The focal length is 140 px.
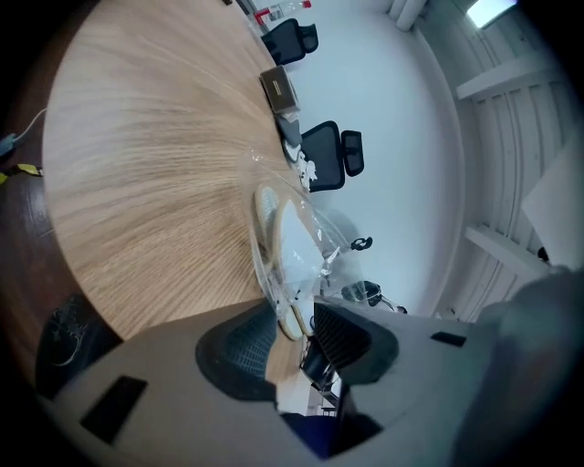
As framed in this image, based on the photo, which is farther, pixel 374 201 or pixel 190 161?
pixel 374 201

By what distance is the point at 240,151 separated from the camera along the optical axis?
0.513 feet

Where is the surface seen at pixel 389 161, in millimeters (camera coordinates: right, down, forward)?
(1001, -737, 1198)

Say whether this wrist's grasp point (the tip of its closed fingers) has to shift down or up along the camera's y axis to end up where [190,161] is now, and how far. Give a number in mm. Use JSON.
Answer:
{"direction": "up", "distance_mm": 107}

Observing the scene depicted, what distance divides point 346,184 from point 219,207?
4.979 feet

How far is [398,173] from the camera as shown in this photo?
1.218 metres

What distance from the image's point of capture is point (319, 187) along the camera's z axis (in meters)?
1.100

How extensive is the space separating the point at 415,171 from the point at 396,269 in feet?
4.313

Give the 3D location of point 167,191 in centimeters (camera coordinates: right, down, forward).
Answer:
(-8.0, -2.6, 6.7)

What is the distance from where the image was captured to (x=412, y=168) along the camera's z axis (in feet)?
3.758

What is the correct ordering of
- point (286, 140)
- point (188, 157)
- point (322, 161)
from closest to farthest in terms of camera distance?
1. point (188, 157)
2. point (286, 140)
3. point (322, 161)

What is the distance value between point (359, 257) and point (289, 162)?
5.539 feet

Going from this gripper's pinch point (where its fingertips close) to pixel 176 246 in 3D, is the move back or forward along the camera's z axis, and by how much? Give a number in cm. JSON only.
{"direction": "back", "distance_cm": 3.9}

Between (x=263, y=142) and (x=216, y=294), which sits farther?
(x=263, y=142)

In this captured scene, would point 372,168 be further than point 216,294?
Yes

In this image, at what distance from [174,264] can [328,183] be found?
1158 mm

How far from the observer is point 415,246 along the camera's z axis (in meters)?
1.477

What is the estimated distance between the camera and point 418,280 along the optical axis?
164.1 cm

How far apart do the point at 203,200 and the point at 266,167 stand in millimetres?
167

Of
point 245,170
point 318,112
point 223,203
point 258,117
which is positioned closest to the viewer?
point 223,203

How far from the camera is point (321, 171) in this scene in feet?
3.338

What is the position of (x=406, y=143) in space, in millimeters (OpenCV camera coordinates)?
(1181, -928, 1064)

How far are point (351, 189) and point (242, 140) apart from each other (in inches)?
57.91

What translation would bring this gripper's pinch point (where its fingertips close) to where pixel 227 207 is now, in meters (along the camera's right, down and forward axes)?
(-0.072, -0.077, 0.015)

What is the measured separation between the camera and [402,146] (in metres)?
1.088

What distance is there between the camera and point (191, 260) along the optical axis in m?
0.079

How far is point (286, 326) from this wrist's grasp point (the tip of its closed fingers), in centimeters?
10.4
